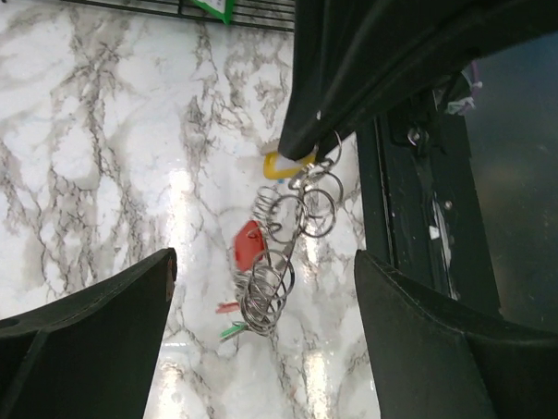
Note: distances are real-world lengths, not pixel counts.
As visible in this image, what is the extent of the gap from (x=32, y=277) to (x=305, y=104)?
1.141 ft

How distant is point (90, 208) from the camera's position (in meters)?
0.386

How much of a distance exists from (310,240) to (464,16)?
13.04 inches

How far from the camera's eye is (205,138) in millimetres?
436

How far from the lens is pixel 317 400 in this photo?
361 millimetres

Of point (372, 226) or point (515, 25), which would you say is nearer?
point (515, 25)

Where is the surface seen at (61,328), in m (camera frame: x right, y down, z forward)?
(-0.044, 0.024, 0.072)

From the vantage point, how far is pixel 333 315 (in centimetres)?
39.2

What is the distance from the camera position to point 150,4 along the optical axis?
0.479 metres

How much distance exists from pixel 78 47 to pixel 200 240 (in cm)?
29.0

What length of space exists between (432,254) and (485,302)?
82mm

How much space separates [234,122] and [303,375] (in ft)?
0.983

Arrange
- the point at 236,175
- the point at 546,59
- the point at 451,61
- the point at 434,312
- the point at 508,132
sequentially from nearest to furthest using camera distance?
the point at 434,312
the point at 451,61
the point at 236,175
the point at 508,132
the point at 546,59

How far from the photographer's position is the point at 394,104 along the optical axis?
12.9 centimetres

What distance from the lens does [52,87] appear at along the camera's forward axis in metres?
0.425

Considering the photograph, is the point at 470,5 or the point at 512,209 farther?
the point at 512,209

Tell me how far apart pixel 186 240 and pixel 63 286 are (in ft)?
0.417

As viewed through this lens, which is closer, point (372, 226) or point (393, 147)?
point (372, 226)

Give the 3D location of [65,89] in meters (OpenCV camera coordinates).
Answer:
(-0.254, -0.142, 0.426)

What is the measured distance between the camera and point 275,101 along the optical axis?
470 millimetres

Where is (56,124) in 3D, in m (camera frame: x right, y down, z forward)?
(-0.254, -0.097, 0.411)

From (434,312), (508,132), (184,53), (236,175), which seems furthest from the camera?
(508,132)

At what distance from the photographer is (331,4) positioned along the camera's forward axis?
0.407ft
